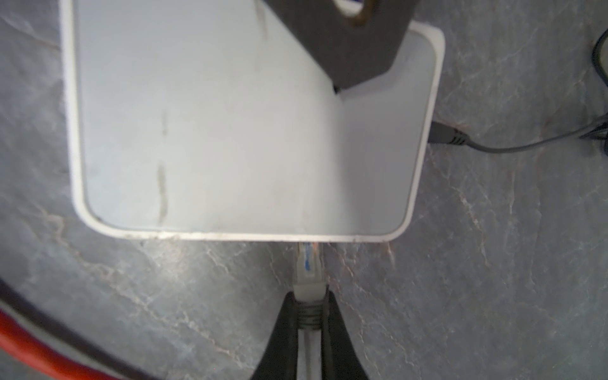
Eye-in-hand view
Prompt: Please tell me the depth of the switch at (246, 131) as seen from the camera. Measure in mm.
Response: The depth is 64 millimetres.

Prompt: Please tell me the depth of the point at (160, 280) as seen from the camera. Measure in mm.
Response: The depth is 88 millimetres.

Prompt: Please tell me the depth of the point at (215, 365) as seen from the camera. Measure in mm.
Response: The depth is 103 millimetres.

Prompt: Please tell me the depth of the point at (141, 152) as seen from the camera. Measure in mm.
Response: The depth is 64 millimetres.

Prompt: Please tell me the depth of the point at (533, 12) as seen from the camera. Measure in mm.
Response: The depth is 100 millimetres.

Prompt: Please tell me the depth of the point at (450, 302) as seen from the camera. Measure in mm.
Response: The depth is 131 millimetres.

